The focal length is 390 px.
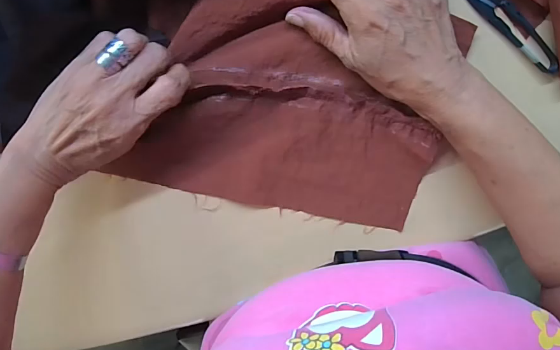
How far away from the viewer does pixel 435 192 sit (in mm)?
282

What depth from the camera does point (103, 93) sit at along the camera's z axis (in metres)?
0.200

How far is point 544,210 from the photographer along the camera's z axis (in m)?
0.211

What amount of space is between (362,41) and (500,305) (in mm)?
170

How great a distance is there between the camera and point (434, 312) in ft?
0.610

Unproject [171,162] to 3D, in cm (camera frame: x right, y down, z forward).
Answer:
(-7.8, -1.0, 27.4)

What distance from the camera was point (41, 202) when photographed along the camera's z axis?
0.219m

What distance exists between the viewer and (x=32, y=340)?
34.8 cm

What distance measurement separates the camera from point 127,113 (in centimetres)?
20.9

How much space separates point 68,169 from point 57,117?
0.036 meters

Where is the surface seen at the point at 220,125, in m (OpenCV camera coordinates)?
(-0.040, -0.034, 0.260)

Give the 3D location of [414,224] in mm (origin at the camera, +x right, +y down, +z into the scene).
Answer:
(106, 38, 292)

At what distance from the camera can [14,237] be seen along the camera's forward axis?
0.671 ft

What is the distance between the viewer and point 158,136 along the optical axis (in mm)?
265
